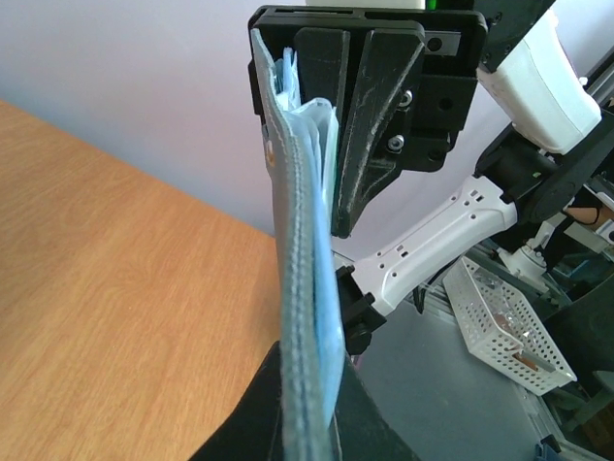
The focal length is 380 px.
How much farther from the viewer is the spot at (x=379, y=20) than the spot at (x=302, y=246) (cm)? 6.1
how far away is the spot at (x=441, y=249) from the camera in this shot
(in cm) 43.4
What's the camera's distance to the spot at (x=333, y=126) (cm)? 12.4
